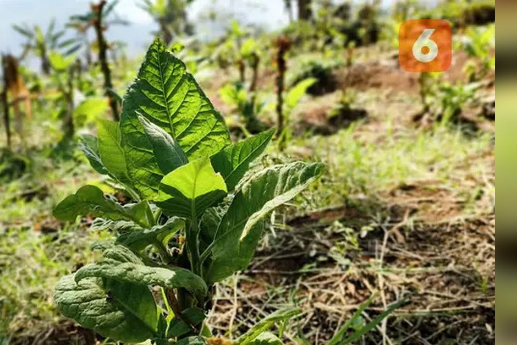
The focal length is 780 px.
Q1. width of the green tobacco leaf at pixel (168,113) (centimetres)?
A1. roughly 15.6 centimetres

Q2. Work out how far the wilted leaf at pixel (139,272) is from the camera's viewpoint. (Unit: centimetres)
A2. I'd estimate 106.4 centimetres.

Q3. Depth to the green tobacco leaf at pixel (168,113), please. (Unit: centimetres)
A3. Roughly 118.2 centimetres from the viewpoint.

